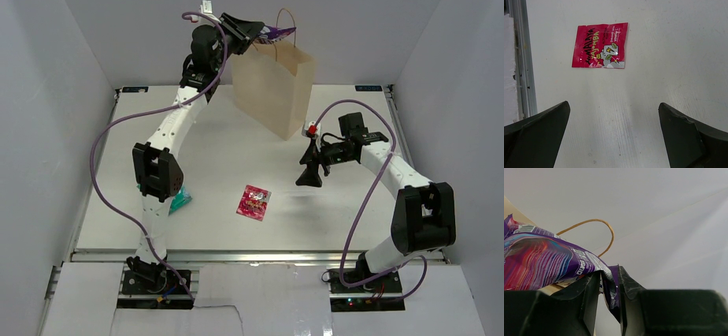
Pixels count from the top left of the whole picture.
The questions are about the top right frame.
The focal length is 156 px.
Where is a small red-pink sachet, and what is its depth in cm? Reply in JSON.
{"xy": [600, 46], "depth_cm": 29.6}
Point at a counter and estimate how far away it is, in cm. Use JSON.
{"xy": [684, 51], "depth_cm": 26.2}
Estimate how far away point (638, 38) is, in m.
0.29
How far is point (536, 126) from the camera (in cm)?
9.2
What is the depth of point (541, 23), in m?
0.35
